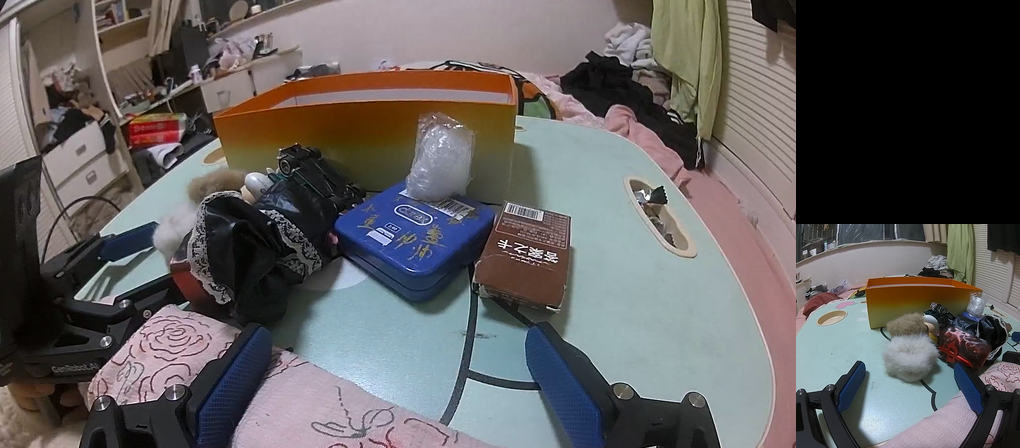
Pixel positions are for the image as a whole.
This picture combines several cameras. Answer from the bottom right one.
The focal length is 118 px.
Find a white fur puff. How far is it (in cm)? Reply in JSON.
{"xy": [910, 357], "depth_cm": 10.1}
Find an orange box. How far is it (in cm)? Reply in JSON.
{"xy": [919, 301], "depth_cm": 18.3}
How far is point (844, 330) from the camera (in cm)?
18.3
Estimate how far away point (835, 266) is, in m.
1.034
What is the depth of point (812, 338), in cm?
15.8
